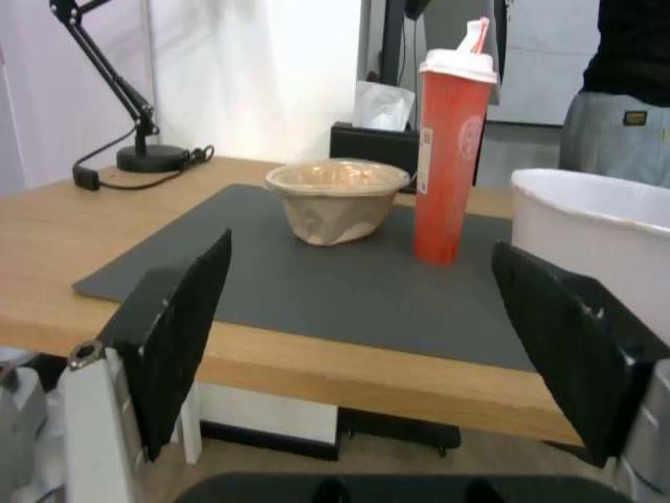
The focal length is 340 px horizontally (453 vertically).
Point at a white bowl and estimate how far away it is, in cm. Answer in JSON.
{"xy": [338, 200], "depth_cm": 41.0}
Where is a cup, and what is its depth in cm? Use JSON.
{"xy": [459, 79], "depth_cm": 36.6}
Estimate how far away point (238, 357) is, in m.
0.273
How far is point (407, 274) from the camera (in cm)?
40.4
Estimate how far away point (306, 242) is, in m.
0.459
